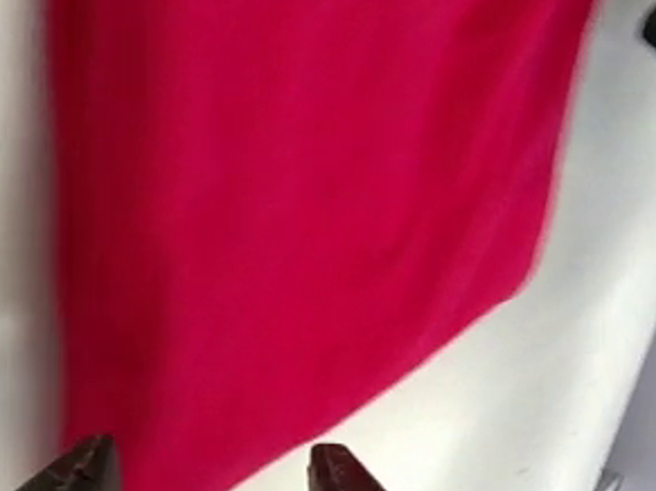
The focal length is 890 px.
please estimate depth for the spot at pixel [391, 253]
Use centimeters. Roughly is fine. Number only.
23
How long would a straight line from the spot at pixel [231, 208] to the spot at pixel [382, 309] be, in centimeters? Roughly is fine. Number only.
7
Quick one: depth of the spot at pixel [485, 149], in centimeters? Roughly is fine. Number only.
26
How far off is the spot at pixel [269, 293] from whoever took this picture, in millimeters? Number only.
193
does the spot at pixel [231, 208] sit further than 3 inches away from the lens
yes
